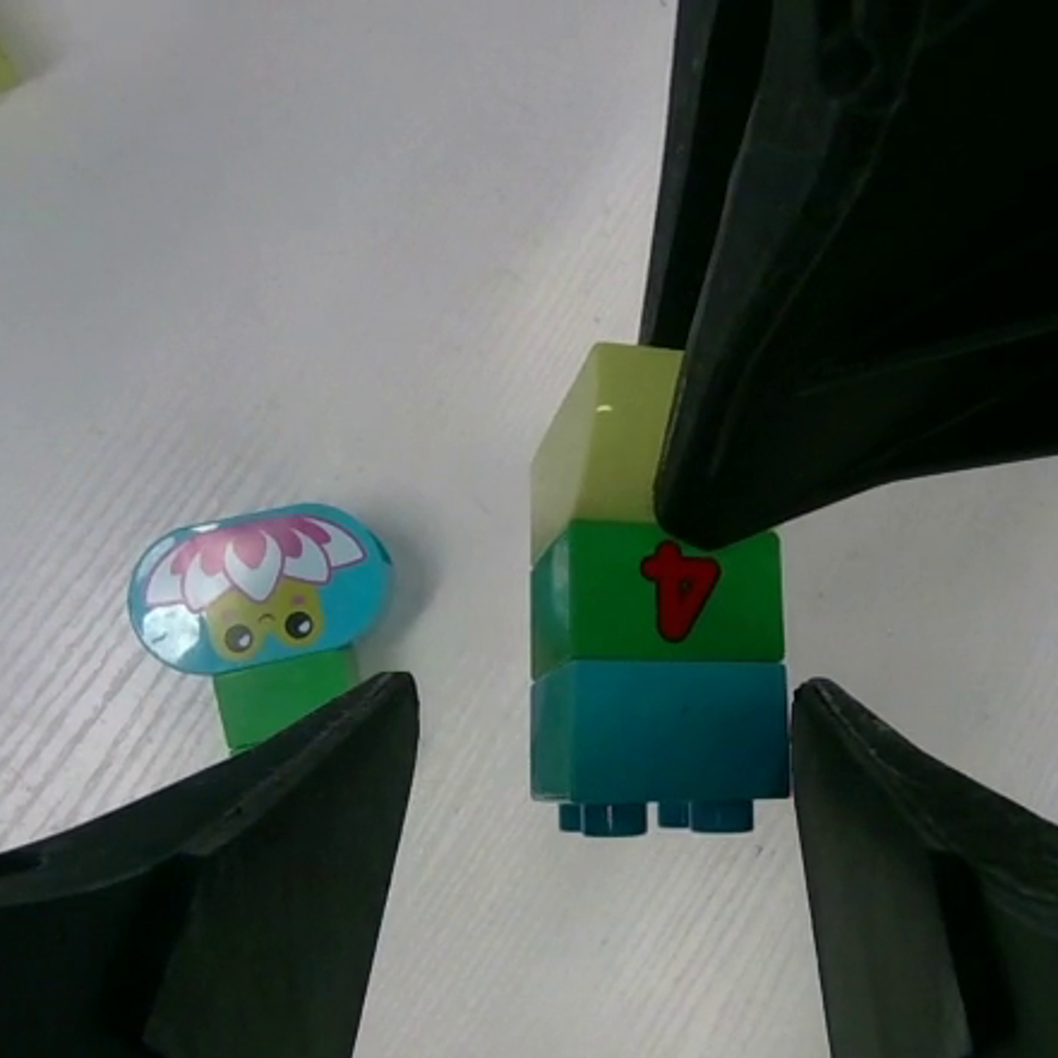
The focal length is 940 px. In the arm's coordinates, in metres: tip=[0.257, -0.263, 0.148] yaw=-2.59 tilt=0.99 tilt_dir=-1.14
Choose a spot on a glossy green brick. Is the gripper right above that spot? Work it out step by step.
Glossy green brick: pixel (596, 600)
Spot straight below the gripper: (596, 696)
Gap right in the picture ~ -0.003 m
Gap up in the picture ~ 0.012 m
Picture right, in the arm's axes = (cos(yaw), sin(yaw)) = (cos(-2.59), sin(-2.59)) = (-0.852, -0.524)
Picture up, in the arm's axes = (-sin(yaw), cos(yaw)) = (0.524, -0.852)
Move = gap right * picture right + gap up * picture up = -0.003 * (-0.852, -0.524) + 0.012 * (0.524, -0.852) = (0.009, -0.009) m
New position = tip + move = (0.257, -0.263) + (0.009, -0.009) = (0.266, -0.272) m
Distance to move = sqrt(0.009**2 + (-0.009)**2) = 0.013 m
Lined up (within 0.02 m)? 0.013 < 0.02, so yes
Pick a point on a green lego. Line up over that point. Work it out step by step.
Green lego: pixel (265, 696)
Spot straight below the gripper: (596, 696)
Gap right in the picture ~ -0.069 m
Gap up in the picture ~ -0.002 m
Picture right, in the arm's axes = (cos(yaw), sin(yaw)) = (cos(-2.59), sin(-2.59)) = (-0.852, -0.524)
Picture up, in the arm's axes = (-sin(yaw), cos(yaw)) = (0.524, -0.852)
Move = gap right * picture right + gap up * picture up = -0.069 * (-0.852, -0.524) + (-0.002) * (0.524, -0.852) = (0.058, 0.038) m
New position = tip + move = (0.257, -0.263) + (0.058, 0.038) = (0.315, -0.225) m
Distance to move = sqrt(0.058**2 + 0.038**2) = 0.069 m
Already lined up (within 0.02 m)? 0.069 >= 0.02, so no
